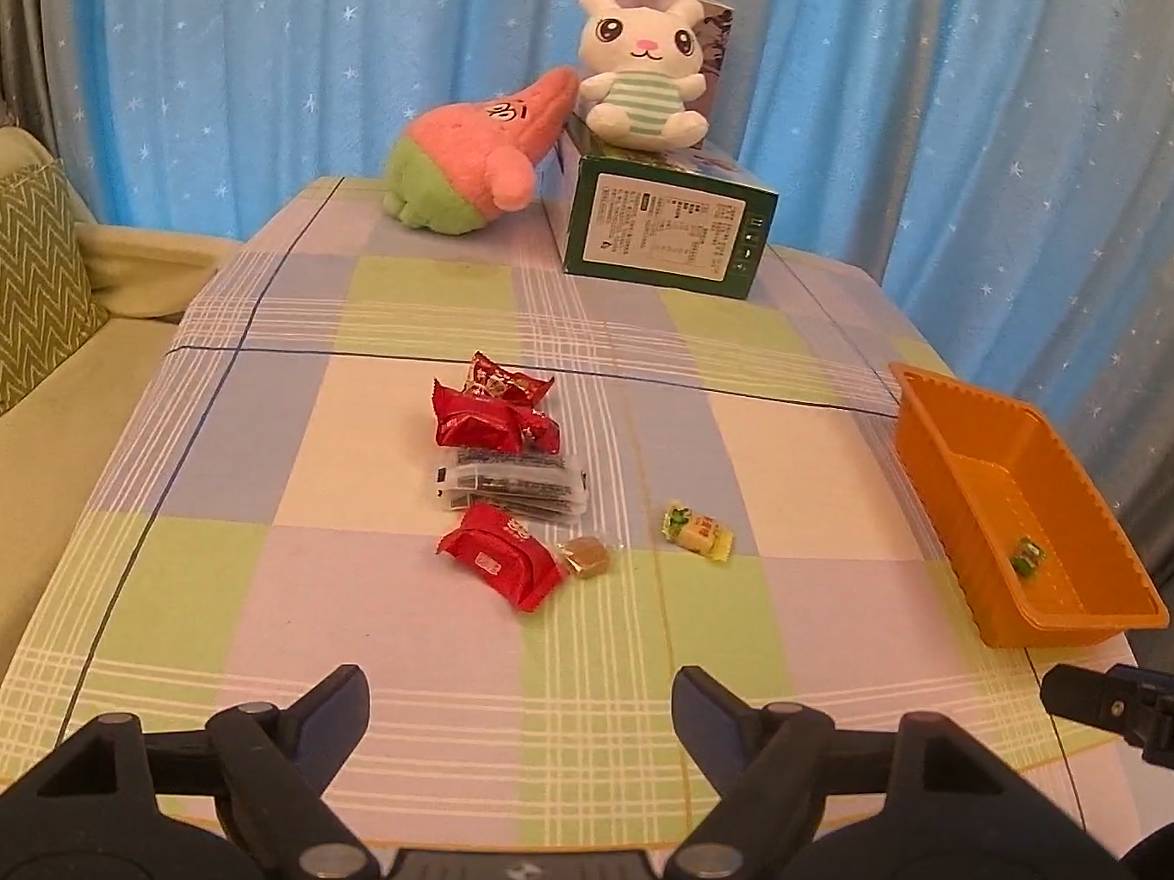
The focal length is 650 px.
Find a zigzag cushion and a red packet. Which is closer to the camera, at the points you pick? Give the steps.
Zigzag cushion: at (1, 281), depth ≈ 77.3 cm
Red packet: at (488, 541), depth ≈ 33.4 cm
Comparison: 33.4 < 77.3
Closer: red packet
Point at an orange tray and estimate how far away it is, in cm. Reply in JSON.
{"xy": [986, 463], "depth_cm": 51.4}
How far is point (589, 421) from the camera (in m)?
0.46
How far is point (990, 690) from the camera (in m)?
0.34
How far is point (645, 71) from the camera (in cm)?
50.3
